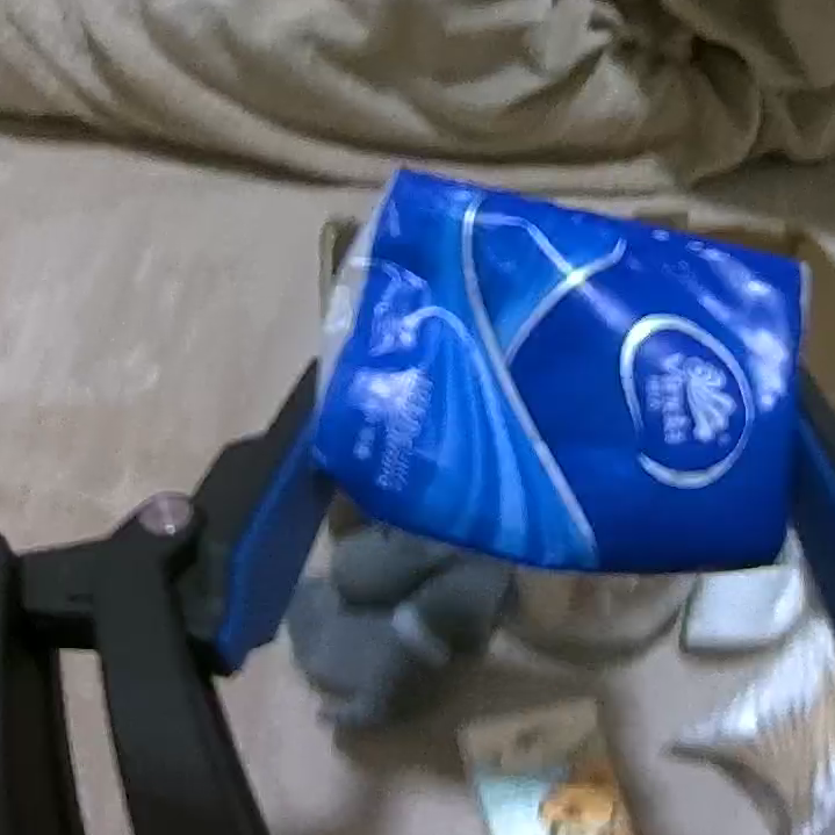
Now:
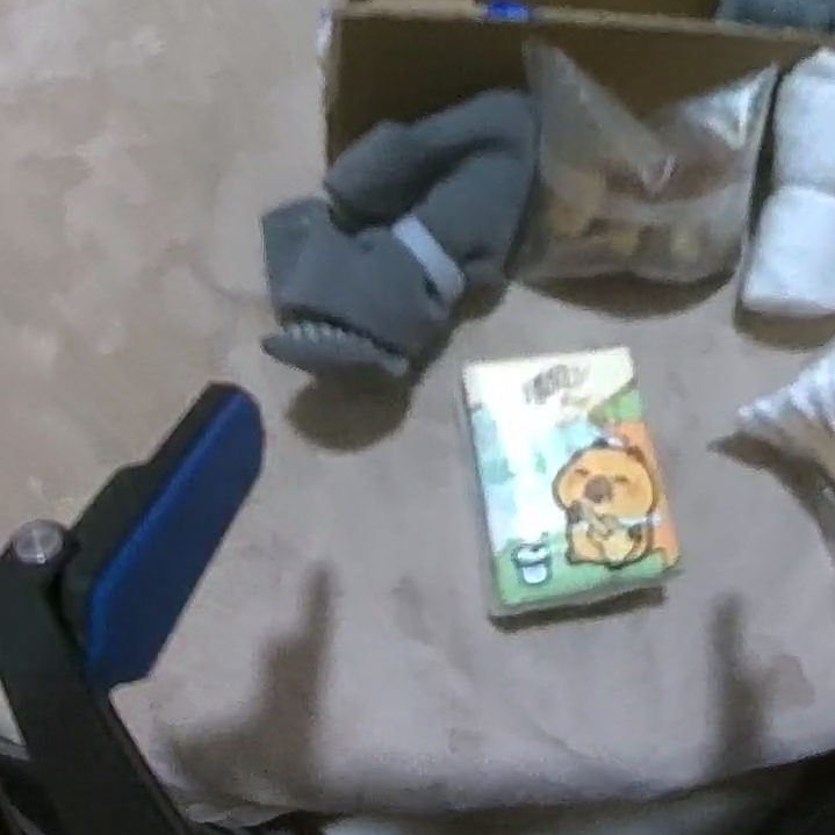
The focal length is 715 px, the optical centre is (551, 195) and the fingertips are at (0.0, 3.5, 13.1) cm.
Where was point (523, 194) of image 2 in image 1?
[503, 585]
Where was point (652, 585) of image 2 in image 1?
out of view
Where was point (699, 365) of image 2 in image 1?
[651, 693]
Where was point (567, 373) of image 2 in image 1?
[545, 730]
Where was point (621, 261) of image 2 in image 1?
[585, 638]
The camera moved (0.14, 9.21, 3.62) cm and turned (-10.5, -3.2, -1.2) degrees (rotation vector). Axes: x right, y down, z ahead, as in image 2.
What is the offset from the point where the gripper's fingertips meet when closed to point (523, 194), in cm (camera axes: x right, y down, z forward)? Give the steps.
Same point in image 1: (503, 585)
Lens distortion: too large to triangulate
Depth: about 20.3 cm
Right of the camera = (x - centre x) * depth / focal length = (523 - 551) * 20.3 / 715 = -0.8 cm
Down from the camera = (y - centre y) * depth / focal length = (194 - 195) * 20.3 / 715 = 0.0 cm
From the fingertips = (right, down, depth) - fingertips = (-0.8, 0.0, 20.3) - (0.0, 3.5, 13.1) = (-0.8, -3.5, 7.2) cm
Would the fingertips close on that exact spot? no
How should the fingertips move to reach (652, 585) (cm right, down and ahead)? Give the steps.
Same point in image 1: out of view, so can't triangulate
Depth: about 15.3 cm
Right of the camera: about 2.4 cm
Down from the camera: about 9.4 cm
From the fingertips = (right, down, depth) - fingertips = (2.4, 9.4, 15.3) - (0.0, 3.5, 13.1) = (2.4, 5.9, 2.2) cm
Would the fingertips close on that exact spot? no
